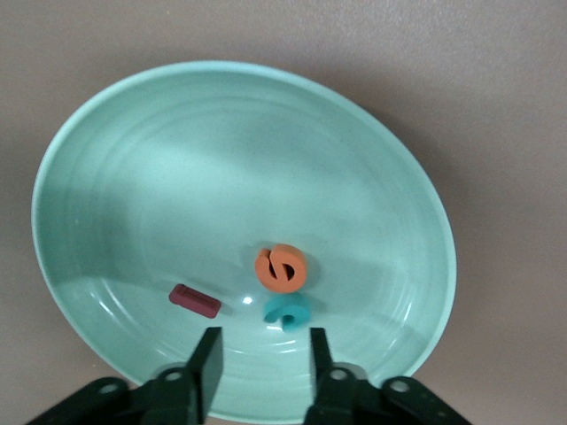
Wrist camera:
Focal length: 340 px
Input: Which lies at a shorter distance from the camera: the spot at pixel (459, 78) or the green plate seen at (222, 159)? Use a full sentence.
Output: Of the spot at pixel (459, 78) and the green plate seen at (222, 159), the shallower in depth is the spot at pixel (459, 78).
